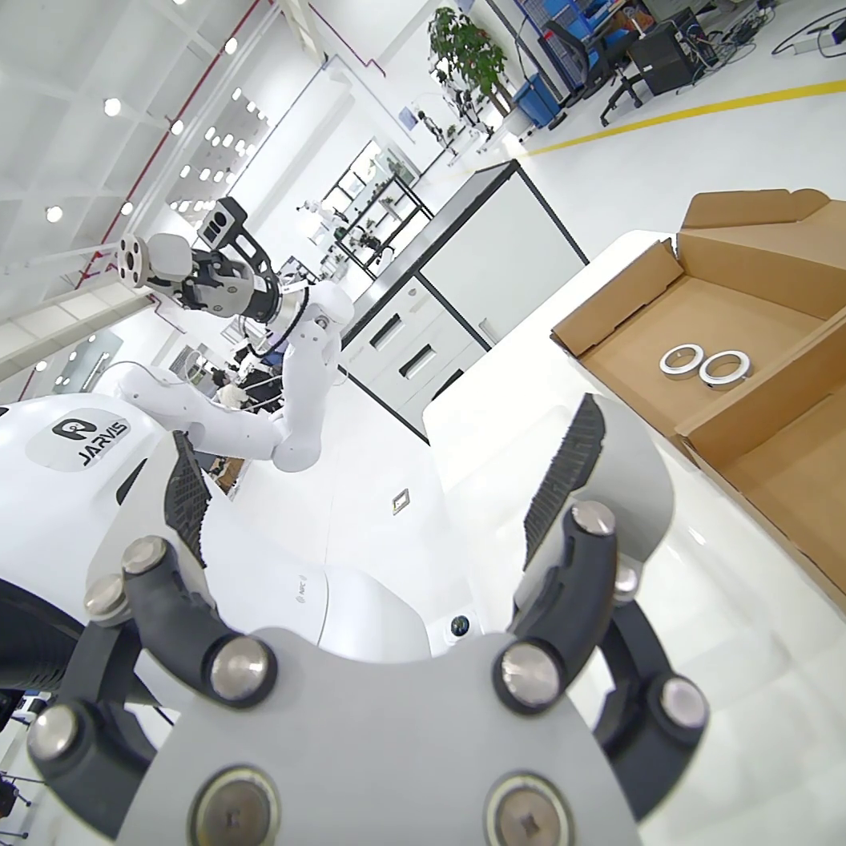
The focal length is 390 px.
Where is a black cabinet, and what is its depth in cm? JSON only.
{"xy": [474, 232], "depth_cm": 100.0}
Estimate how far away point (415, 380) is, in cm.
116.3
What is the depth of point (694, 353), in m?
0.461
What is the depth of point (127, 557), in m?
0.079
